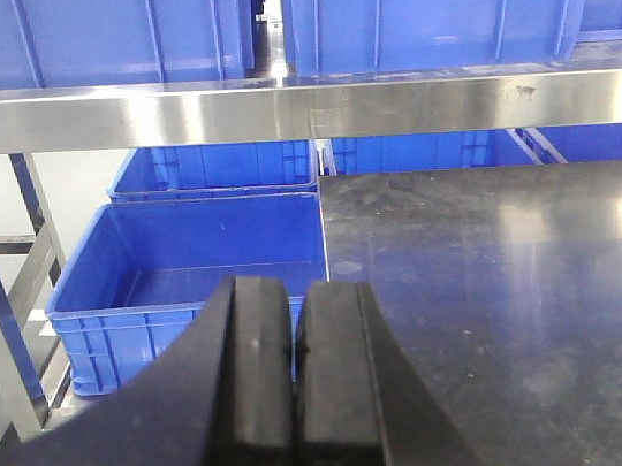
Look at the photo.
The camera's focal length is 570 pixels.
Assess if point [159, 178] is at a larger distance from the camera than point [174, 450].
yes

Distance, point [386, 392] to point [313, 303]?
approximately 2.6 centimeters

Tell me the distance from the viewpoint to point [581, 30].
approximately 72.2 centimeters

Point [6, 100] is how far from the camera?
approximately 56.6 centimeters

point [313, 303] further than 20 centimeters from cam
no

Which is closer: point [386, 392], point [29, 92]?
point [386, 392]

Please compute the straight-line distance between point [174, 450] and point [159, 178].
approximately 144.3 centimeters

